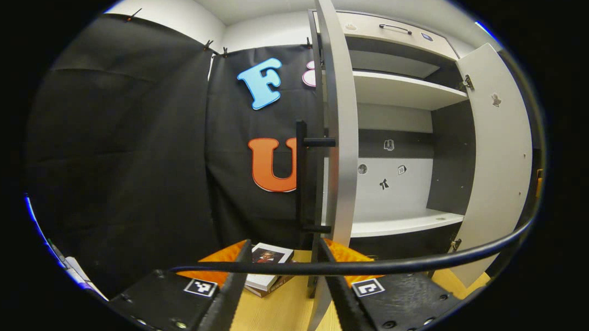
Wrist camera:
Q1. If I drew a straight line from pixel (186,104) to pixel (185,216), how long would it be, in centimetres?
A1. 62.0 centimeters.

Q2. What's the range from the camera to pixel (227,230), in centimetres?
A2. 93.8 centimeters.

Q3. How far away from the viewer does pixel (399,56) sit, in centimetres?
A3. 39.6 centimeters.

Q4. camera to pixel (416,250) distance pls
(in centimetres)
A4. 54.0 centimeters.

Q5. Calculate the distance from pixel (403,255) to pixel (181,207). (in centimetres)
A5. 103.0 centimeters.

